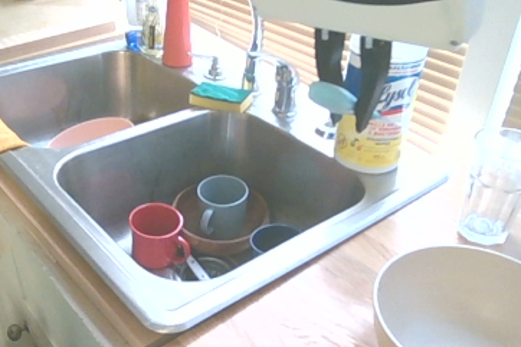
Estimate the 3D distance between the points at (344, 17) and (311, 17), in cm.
3.3
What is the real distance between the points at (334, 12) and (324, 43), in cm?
3.7
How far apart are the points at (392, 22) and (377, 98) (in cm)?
8.6
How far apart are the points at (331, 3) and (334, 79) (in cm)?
7.3
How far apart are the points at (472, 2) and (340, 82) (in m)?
0.140
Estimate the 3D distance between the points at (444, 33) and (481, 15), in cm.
2.7
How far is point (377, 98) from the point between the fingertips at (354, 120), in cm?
3.5
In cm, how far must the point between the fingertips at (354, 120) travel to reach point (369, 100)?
4.0
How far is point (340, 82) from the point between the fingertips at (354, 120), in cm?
4.3
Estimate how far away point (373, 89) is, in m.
0.486
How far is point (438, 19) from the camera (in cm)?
40.4
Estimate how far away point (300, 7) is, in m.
0.483
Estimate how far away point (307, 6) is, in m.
0.477
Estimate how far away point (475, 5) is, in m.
0.390
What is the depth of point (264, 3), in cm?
50.8
